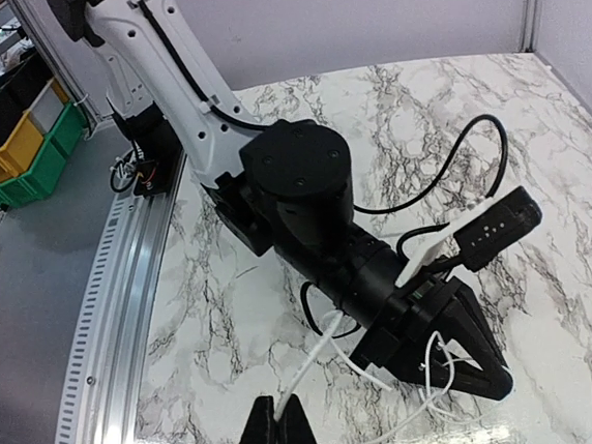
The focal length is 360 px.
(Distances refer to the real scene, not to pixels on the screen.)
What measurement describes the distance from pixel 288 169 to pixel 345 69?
52.1cm

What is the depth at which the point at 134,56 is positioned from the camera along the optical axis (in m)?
0.220

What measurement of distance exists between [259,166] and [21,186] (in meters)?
0.658

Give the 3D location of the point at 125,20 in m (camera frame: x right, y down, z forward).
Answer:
(-0.116, -0.142, 0.203)

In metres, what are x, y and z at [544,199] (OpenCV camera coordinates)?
(0.319, -0.031, 0.382)

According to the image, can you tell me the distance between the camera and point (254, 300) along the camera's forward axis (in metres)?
0.388

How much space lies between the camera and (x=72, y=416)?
33.3cm

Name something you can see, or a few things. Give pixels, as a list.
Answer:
- thin white cable (319, 346)

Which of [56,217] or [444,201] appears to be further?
[56,217]

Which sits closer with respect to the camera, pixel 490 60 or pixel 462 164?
pixel 462 164

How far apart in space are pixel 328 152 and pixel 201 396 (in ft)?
0.916

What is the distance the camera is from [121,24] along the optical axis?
20.4 cm

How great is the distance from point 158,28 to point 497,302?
15.45 inches

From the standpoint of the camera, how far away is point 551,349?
281 mm

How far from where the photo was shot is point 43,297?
45.8cm

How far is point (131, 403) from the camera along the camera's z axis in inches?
13.24

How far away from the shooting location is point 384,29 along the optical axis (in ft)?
2.091

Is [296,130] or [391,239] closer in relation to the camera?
[296,130]
